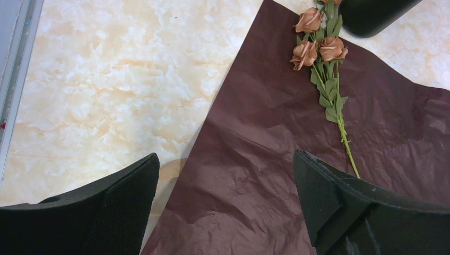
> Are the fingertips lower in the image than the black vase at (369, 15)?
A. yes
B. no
A
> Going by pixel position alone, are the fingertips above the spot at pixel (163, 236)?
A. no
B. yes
B
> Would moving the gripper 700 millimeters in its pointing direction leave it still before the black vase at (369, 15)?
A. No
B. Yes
A
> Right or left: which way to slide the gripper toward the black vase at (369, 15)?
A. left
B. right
B
